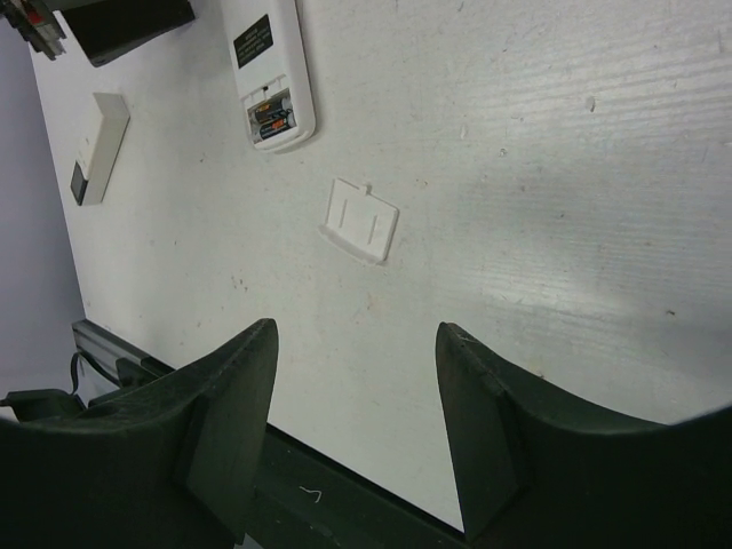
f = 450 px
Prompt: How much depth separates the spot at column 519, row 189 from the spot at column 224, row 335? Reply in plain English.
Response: The offset in depth of the spot at column 224, row 335 relative to the spot at column 519, row 189 is 20.3 centimetres.

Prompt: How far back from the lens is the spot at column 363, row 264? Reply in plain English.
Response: The camera is separated from the spot at column 363, row 264 by 26.0 centimetres.

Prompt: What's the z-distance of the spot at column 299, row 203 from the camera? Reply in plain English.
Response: In camera coordinates, the spot at column 299, row 203 has a depth of 28.7 centimetres.

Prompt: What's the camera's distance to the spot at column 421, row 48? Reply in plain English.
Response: The spot at column 421, row 48 appears at a camera distance of 20.6 centimetres.

